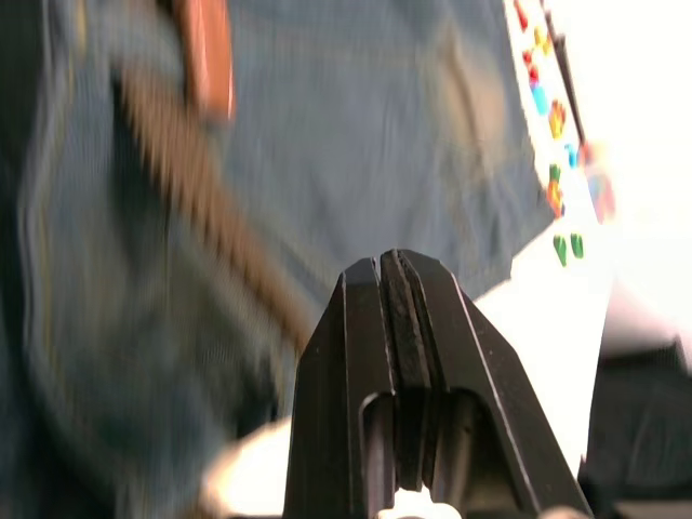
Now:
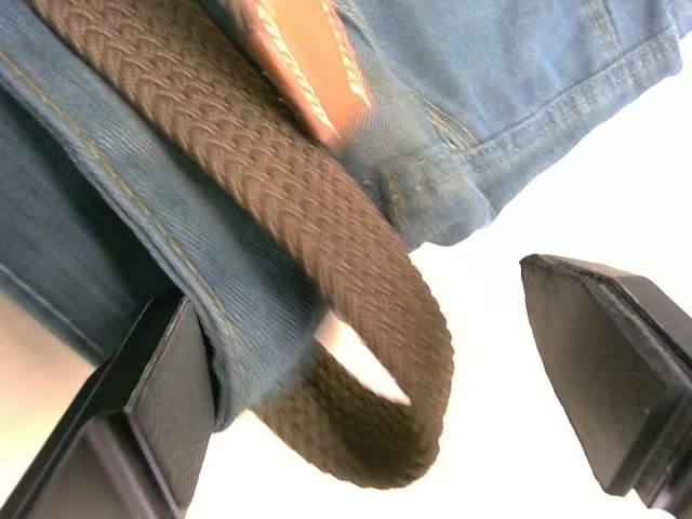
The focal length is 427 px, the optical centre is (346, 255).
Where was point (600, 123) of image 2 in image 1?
hidden
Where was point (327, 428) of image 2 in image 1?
out of view
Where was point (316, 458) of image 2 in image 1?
out of view
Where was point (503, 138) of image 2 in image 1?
hidden
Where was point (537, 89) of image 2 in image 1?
hidden
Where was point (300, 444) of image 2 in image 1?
out of view
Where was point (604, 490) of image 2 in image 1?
out of view
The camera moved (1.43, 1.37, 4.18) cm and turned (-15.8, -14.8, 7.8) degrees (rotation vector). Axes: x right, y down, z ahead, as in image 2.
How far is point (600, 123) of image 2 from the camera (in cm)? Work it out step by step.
In image 1: hidden, so can't triangulate
Depth ≈ 21.3 cm
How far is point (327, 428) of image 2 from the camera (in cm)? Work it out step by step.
In image 1: out of view, so can't triangulate
Depth ≈ 9.5 cm
